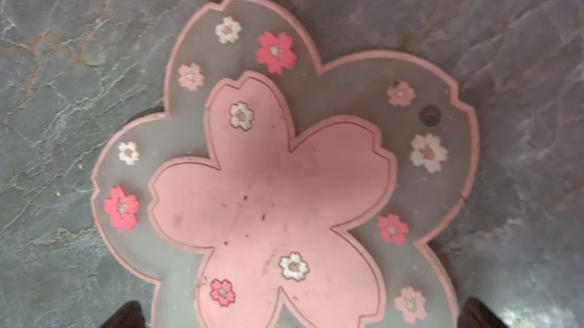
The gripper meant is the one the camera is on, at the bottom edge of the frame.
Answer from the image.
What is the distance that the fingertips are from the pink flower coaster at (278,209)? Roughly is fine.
43 mm
